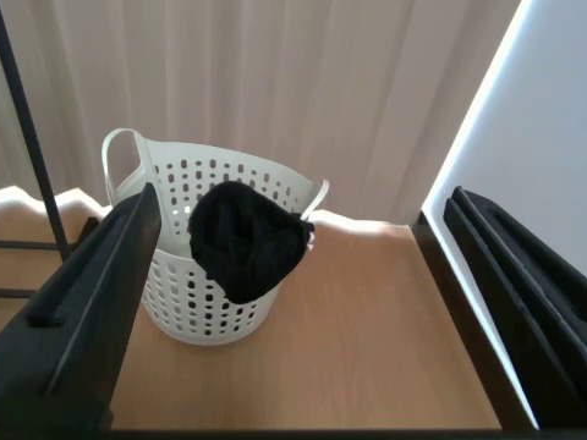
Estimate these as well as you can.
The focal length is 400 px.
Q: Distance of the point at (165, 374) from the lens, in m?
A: The depth is 0.836 m.
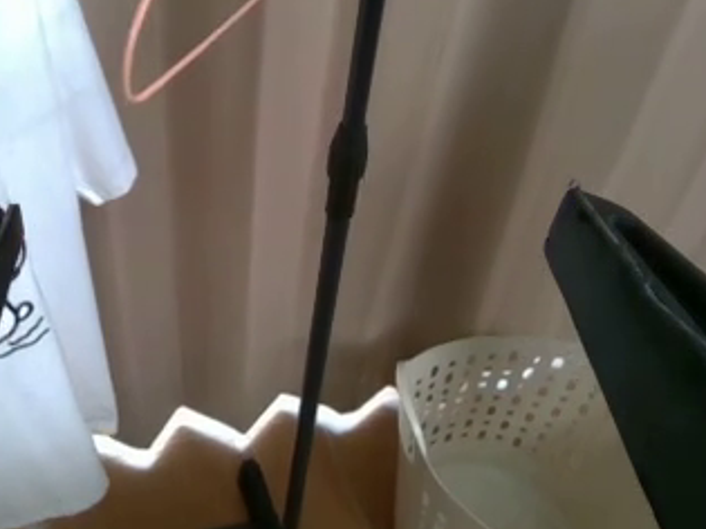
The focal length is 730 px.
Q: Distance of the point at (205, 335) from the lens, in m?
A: The depth is 1.128 m.
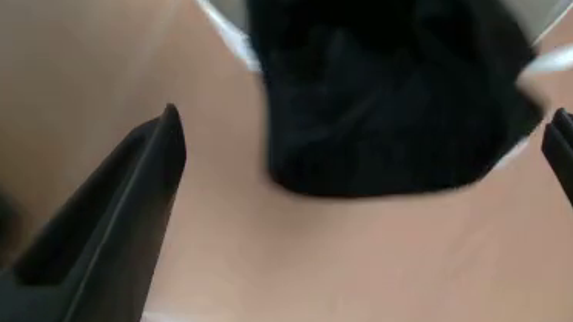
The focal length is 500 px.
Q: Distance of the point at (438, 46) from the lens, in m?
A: The depth is 0.325 m.
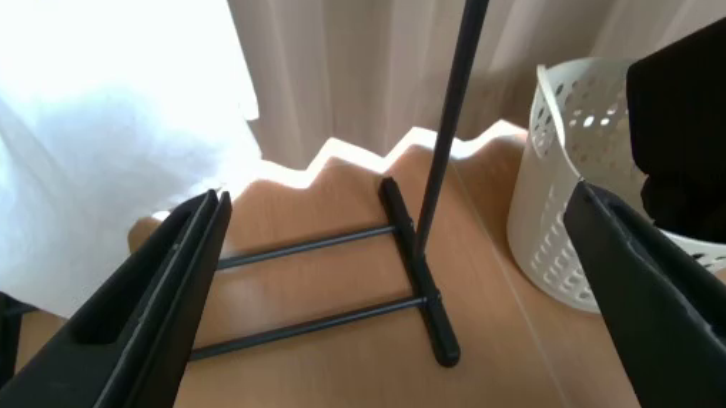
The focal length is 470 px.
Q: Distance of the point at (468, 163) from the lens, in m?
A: The depth is 1.084 m.
